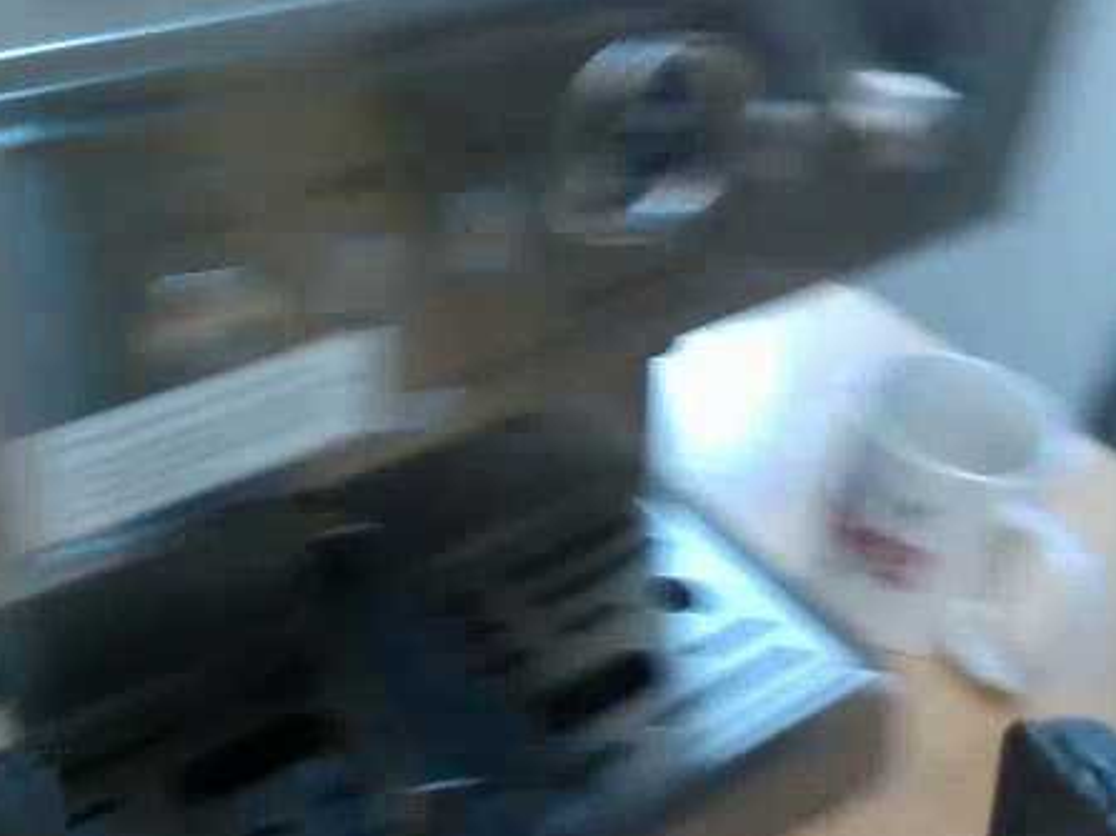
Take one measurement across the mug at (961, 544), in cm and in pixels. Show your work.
True size ≈ 11.7 cm
Endpoints: (934, 653), (1005, 369)
Size in pixels = √((1005 − 934)² + (653 − 369)²) = 293 px
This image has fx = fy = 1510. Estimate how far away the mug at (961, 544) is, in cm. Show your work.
Depth = focal length × true size / size in pixels = 1510 × 11.7 / 293 = 60.3 cm
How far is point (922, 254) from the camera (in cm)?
39.3
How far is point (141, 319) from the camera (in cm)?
23.7
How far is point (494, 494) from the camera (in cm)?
52.2
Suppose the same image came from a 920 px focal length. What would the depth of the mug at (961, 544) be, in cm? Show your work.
Depth = focal length × true size / size in pixels = 920 × 11.7 / 293 = 36.7 cm
